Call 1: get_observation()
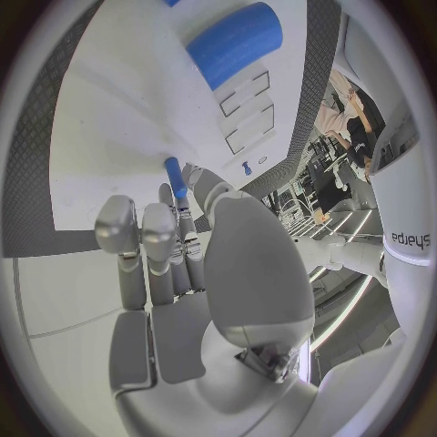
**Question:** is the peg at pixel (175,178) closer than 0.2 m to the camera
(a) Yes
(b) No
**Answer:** a

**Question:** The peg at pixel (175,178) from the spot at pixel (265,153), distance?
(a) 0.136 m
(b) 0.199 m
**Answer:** b

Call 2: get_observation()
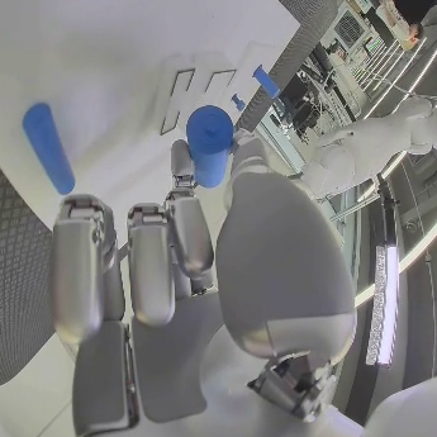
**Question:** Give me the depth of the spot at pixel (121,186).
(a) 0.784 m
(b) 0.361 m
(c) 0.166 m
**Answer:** c

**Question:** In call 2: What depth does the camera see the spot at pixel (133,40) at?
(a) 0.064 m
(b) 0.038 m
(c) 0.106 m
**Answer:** a

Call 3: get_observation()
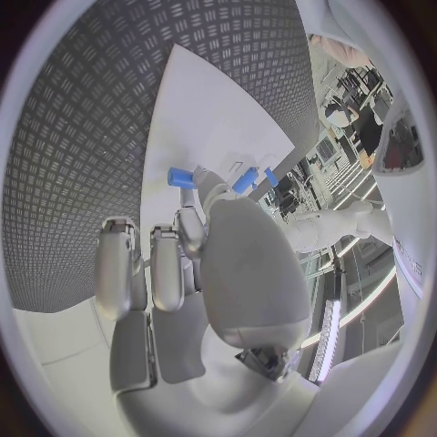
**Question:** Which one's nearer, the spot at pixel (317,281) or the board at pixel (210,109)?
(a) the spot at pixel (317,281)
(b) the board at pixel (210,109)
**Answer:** b

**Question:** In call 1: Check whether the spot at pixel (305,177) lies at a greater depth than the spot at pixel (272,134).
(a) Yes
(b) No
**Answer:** a

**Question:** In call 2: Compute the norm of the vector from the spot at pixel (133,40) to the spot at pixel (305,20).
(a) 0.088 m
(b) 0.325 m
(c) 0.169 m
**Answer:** b

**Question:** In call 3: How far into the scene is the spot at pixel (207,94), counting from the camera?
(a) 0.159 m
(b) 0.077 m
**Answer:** b

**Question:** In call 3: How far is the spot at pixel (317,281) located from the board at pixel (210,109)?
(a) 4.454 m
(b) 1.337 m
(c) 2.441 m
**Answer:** c

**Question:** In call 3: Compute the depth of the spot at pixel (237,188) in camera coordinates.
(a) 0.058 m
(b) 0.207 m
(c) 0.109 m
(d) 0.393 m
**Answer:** b

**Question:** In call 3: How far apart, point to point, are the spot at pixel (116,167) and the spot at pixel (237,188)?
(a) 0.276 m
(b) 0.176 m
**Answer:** b

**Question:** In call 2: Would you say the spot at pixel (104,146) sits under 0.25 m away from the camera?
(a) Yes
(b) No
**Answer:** a

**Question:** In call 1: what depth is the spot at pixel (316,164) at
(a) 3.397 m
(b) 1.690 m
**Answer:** b

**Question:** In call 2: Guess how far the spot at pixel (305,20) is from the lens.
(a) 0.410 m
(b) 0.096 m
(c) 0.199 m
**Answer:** c

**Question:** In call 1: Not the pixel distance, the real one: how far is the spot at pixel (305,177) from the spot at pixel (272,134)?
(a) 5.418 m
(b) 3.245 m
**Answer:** b

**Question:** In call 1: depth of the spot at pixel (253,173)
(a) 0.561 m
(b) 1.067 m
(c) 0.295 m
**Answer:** c

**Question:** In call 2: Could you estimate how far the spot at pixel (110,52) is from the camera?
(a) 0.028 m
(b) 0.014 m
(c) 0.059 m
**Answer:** c

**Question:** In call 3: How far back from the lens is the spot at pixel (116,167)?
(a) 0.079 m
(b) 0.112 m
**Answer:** a

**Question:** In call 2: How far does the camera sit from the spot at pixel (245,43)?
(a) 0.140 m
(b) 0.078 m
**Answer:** a

